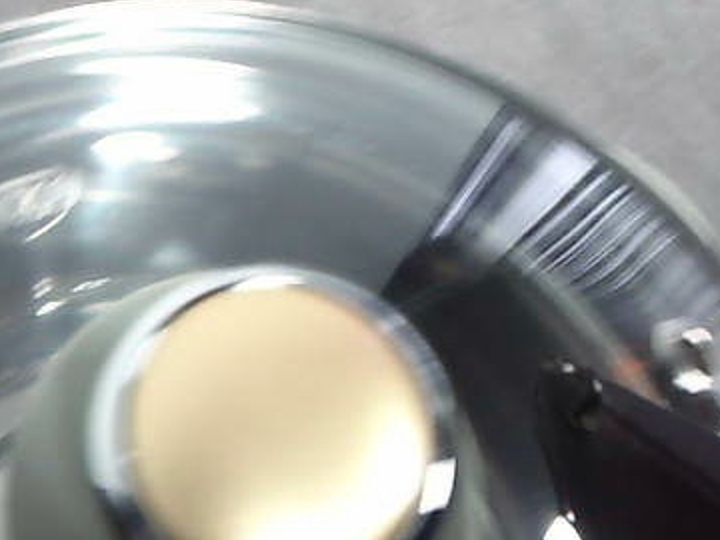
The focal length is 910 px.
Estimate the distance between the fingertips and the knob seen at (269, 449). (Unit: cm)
1.8 centimetres.
